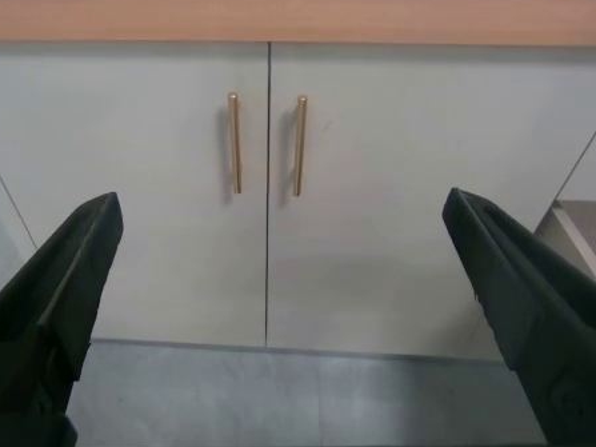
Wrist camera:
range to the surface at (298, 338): 36.1 inches
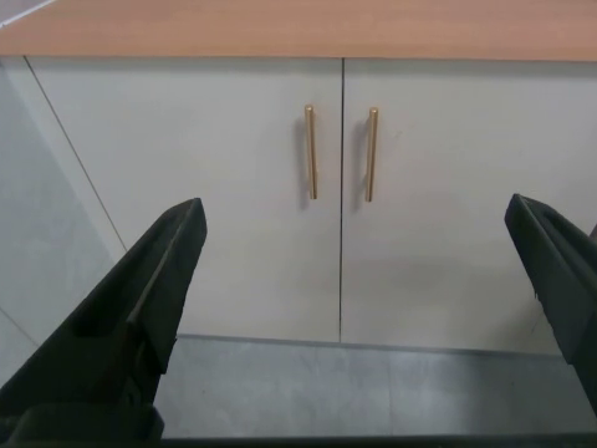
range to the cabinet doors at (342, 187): 23.9 inches
